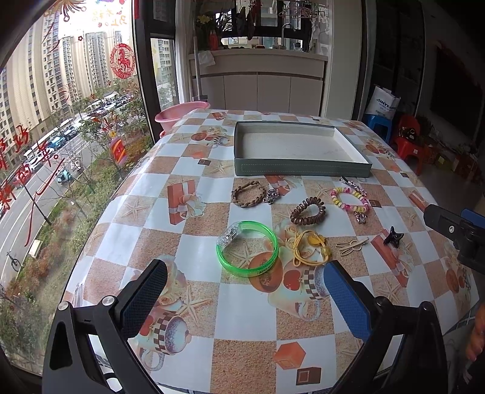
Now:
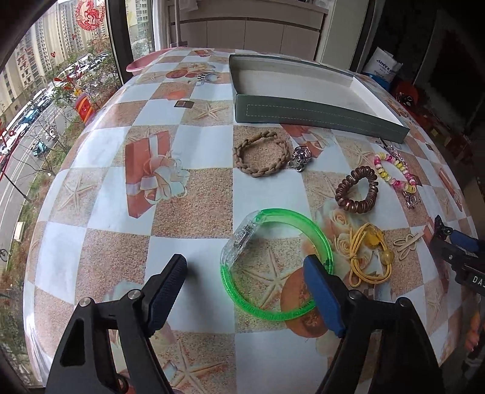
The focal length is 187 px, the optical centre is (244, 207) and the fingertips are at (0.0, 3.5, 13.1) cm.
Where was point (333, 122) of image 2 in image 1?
[302, 170]
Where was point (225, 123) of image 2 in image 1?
[229, 176]
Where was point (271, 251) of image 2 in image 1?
[245, 244]
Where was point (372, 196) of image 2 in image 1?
[319, 216]
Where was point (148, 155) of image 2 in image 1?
[182, 193]
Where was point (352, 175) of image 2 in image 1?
[303, 203]
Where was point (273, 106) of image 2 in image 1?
[260, 164]
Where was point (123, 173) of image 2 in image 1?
[166, 201]
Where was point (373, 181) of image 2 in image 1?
[320, 206]
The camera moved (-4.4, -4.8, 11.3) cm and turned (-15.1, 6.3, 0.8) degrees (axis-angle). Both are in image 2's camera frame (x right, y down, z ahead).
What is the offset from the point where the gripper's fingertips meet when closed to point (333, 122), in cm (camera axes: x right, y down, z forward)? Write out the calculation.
Same point in image 1: (302, 170)
Lens distortion: too large to triangulate
Estimated depth ≈ 20.2 cm
Right of the camera ≈ 11.4 cm
Down from the camera ≈ -10.9 cm
From the fingertips = (right, down, depth) - fingertips = (11.4, -10.9, 20.2) - (0.0, 3.5, 13.1) = (11.4, -14.4, 7.1) cm
Between the fingers? no
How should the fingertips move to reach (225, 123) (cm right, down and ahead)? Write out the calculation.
Same point in image 1: (229, 176)
Lens distortion: small
With the camera's turn undone = (229, 176) rotated by (15.1, -6.3, -0.8) degrees = (205, 121)
Shift in x = 205 - 225 = -20 px
Pixels from centre = 205 - 244 = -39 px
Depth = (focal length · move right - pixels from centre · move ahead) / shift = (187 · (-4.4) - (-39) · 11.3) / (-20) = (-822.8 - (-440.7)) / (-20) = -382.1 / (-20) = 19.1 cm
Right of the camera ≈ -2.2 cm
Down from the camera ≈ -9.3 cm
From the fingertips = (right, down, depth) - fingertips = (-2.2, -9.3, 19.1) - (0.0, 3.5, 13.1) = (-2.2, -12.8, 6.0) cm
Between the fingers? no
